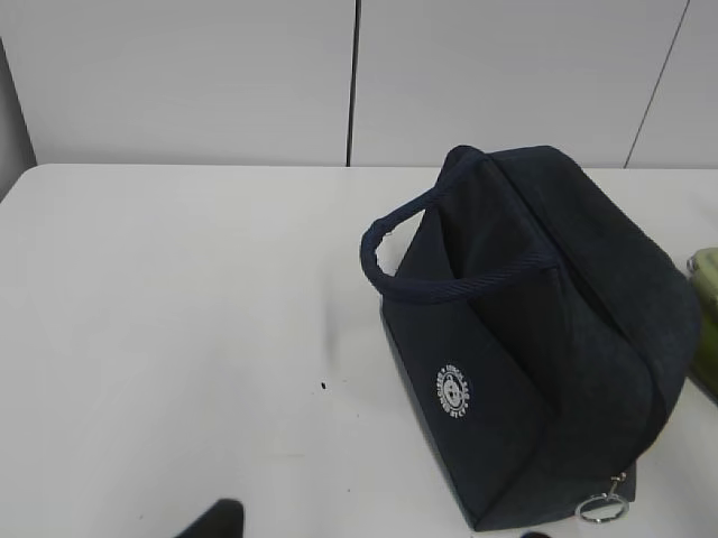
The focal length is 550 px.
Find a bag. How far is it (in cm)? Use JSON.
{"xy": [539, 336], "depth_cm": 29.6}
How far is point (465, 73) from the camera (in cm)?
61.7
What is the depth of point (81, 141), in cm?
62.2
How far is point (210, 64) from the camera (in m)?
0.58
